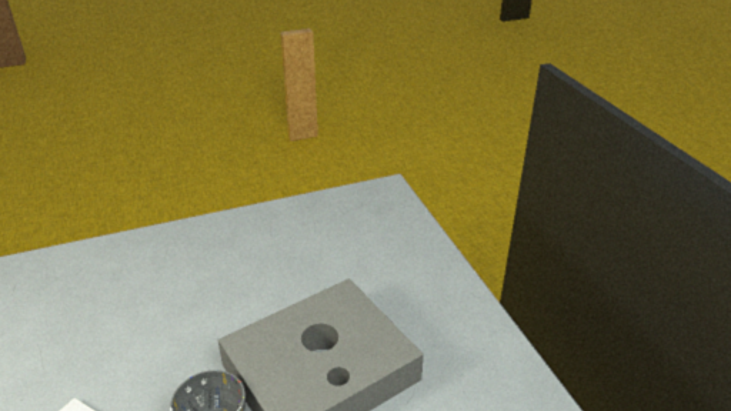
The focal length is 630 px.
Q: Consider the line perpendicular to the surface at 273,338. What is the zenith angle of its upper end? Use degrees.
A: 0
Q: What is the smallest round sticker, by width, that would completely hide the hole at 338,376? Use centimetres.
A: 2.5
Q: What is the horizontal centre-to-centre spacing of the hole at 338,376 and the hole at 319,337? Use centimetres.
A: 5.9
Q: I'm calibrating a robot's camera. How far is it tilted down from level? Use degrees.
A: 36
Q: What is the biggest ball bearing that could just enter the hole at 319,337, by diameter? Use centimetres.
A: 4.3
